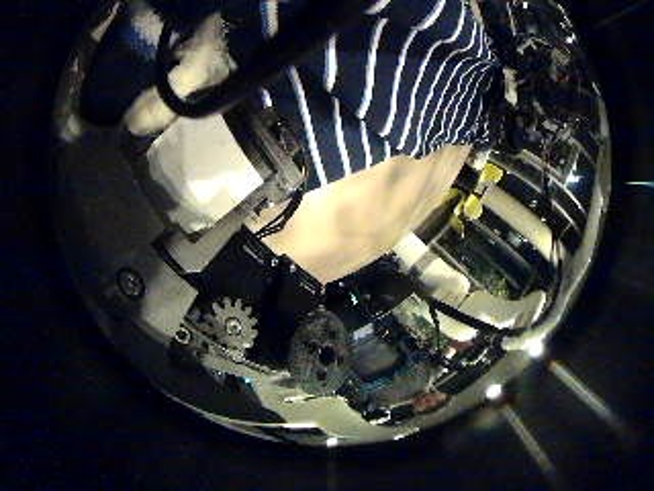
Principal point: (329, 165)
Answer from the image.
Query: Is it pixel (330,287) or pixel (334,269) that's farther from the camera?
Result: Farther: pixel (330,287)
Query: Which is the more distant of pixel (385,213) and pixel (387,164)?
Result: Pixel (385,213), by depth.
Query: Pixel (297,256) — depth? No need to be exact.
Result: Maybe 9 in.
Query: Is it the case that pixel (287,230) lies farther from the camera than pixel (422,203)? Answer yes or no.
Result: No.
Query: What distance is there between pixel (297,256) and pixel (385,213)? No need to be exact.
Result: About 7 in.
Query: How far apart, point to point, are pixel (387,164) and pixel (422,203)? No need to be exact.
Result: I get 8 in.
